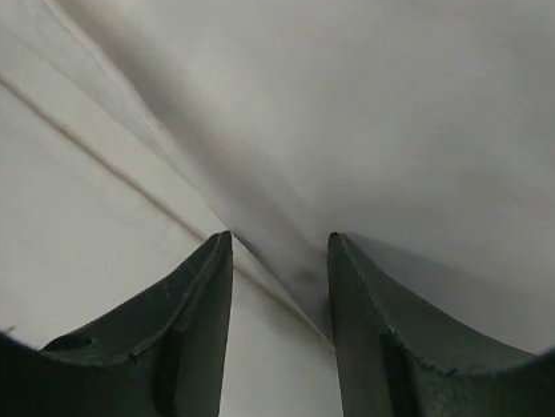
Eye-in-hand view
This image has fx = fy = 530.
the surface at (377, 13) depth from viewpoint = 5.3 in
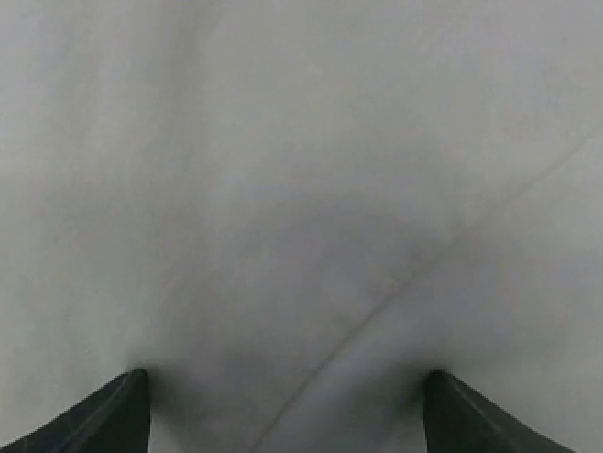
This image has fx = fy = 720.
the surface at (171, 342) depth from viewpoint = 5.8 in
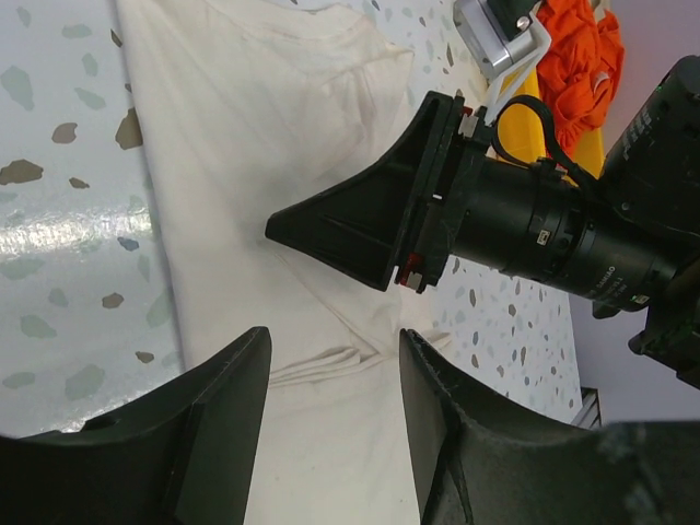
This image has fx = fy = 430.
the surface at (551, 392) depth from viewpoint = 24.7 in
